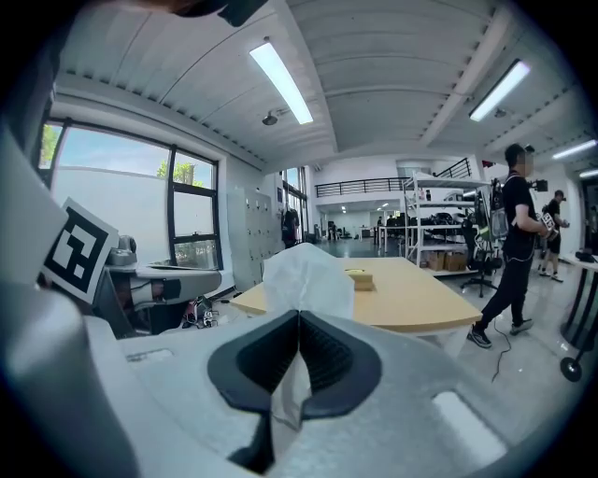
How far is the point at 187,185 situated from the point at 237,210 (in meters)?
0.941

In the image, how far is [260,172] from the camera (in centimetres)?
326.1

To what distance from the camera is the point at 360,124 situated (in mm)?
1952

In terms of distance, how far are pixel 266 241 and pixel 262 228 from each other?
29.4 centimetres

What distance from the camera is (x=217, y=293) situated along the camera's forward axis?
2128mm

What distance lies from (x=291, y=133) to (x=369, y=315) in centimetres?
284.4

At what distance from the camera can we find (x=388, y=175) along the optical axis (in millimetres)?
4172

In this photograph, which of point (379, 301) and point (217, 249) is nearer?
point (379, 301)

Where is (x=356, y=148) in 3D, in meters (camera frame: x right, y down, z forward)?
(1.150, -1.905, 2.557)

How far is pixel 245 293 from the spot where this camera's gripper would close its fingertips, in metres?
0.662

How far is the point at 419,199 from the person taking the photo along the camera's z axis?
1.936 meters

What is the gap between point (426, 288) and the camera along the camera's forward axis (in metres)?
0.539

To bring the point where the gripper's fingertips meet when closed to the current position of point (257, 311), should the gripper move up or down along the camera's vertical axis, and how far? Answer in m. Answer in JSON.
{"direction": "down", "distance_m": 0.242}

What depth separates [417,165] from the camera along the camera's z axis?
149.32 inches

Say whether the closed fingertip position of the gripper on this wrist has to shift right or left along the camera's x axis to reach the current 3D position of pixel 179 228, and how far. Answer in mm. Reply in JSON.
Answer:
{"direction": "left", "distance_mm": 1854}

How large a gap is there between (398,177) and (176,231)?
600.1 cm

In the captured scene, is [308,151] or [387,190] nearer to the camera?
[308,151]

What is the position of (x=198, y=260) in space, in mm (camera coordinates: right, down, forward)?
(-1784, 367, 2132)

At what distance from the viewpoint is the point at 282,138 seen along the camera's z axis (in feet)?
7.731

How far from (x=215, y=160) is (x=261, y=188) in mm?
1269

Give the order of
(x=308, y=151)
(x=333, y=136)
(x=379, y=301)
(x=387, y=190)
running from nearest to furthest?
(x=379, y=301), (x=333, y=136), (x=308, y=151), (x=387, y=190)

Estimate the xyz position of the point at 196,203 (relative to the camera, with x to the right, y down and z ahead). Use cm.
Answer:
(-177.0, -62.3, 203.9)

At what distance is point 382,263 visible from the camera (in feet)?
3.432

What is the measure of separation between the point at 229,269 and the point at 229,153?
7.219ft

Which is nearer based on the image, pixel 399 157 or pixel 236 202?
pixel 236 202

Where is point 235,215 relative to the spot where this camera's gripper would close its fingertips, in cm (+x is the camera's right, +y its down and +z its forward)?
(-110.4, -47.2, 215.3)

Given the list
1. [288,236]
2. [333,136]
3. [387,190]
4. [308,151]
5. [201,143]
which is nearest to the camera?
[201,143]
